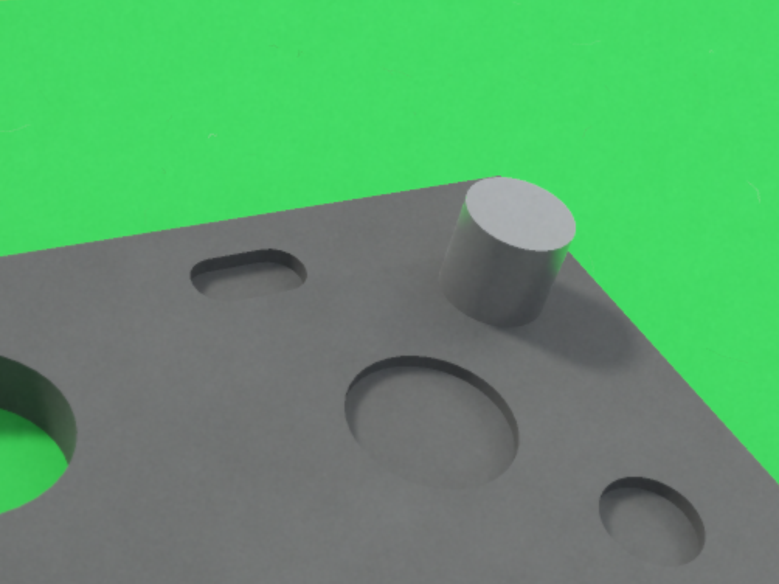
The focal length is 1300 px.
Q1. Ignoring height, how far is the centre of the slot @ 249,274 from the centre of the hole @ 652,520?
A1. approximately 102mm

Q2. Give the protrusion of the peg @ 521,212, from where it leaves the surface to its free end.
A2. approximately 23mm

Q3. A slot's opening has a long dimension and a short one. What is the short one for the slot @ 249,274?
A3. approximately 14mm

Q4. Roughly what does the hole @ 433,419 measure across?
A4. approximately 37mm

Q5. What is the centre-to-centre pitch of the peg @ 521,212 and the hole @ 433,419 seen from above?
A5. approximately 48mm

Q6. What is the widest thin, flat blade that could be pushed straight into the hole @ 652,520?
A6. approximately 23mm

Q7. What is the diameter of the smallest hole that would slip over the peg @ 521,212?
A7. approximately 26mm

